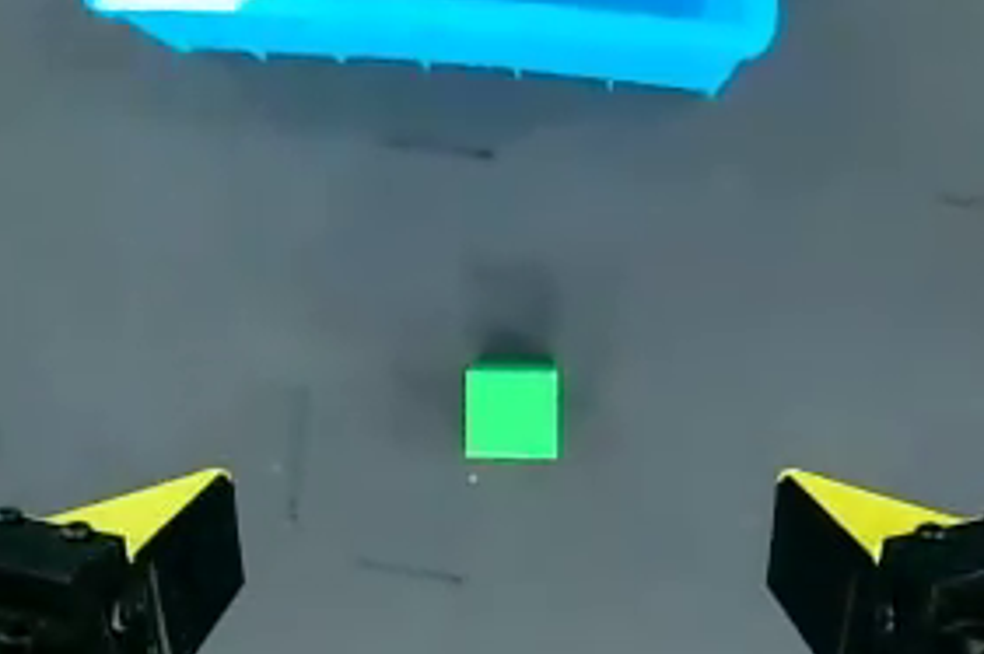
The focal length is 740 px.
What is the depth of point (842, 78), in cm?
26.6
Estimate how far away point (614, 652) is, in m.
0.250
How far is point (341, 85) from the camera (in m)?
0.273
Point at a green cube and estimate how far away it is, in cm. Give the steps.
Location: (513, 396)
Edge pixels: (513, 361), (513, 459)
Size in the image = 459 - 361 = 98 px
Actual size ≈ 3.2 cm
Depth = focal length * actual size / size in the image = 740 * 3.2 / 98 = 24.2 cm
